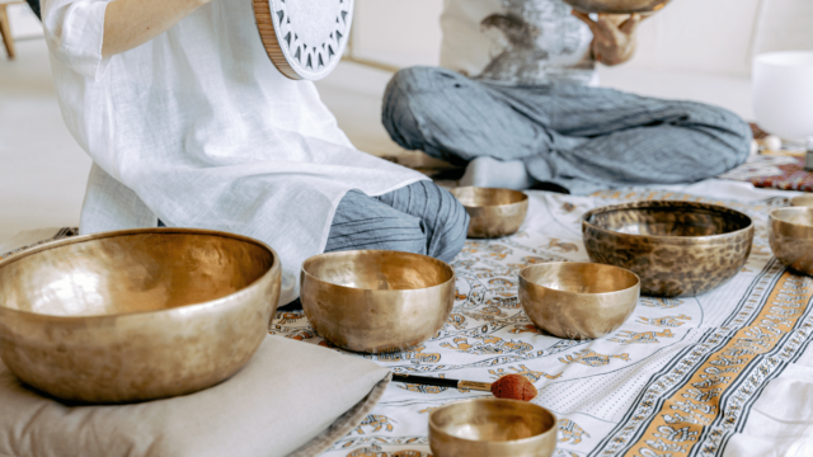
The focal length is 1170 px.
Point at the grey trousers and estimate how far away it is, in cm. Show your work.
Pixel: (563, 131)
Edges: (382, 108), (748, 151)
Span in the image = √((748 − 382)² + (151 − 108)²) = 369 px
Real span ≈ 76.6 cm
Distance from the camera = focal length × real span ÷ span in the image = 1170 × 76.6 ÷ 369 = 242.9 cm
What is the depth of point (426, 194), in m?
1.819
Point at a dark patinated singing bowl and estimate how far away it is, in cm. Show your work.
Pixel: (670, 244)
Edges: (582, 235), (750, 251)
Span in the image = √((750 − 582)² + (251 − 235)²) = 169 px
Real span ≈ 24.5 cm
Distance from the camera = focal length × real span ÷ span in the image = 1170 × 24.5 ÷ 169 = 169.6 cm
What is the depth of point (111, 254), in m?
1.435
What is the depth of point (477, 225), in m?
2.028
